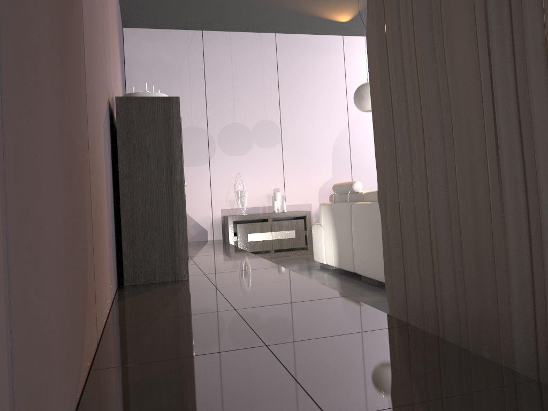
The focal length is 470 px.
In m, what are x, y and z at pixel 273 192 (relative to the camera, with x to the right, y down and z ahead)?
(-0.01, 0.14, 6.39)

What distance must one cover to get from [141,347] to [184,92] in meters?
5.00

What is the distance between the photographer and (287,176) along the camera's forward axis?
6.45 m

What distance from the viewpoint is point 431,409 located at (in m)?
0.96

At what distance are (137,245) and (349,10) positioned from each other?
436 cm

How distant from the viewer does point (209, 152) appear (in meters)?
6.19

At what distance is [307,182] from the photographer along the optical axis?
652 cm

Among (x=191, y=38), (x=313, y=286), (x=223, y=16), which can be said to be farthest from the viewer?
(x=191, y=38)

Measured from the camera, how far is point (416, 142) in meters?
1.75

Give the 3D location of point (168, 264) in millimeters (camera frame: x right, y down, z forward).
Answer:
(-606, 473, 2732)

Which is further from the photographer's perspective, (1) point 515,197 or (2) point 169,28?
(2) point 169,28

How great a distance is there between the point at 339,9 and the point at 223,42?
5.15 feet

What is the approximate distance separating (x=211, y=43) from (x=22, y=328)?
598 centimetres

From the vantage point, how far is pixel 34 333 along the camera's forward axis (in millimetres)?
731

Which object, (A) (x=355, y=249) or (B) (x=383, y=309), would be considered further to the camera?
(A) (x=355, y=249)

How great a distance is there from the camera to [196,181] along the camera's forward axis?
6.12m

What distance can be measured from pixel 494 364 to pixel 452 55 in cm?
93

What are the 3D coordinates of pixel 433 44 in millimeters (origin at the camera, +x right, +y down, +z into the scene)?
(558, -480, 1655)

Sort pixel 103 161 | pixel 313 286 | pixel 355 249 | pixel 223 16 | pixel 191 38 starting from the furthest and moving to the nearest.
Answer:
pixel 191 38, pixel 223 16, pixel 355 249, pixel 313 286, pixel 103 161

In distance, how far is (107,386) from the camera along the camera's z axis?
3.89 ft

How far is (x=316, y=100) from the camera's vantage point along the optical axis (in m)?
6.61

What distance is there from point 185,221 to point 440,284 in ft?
5.18

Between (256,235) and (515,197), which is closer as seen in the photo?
(515,197)
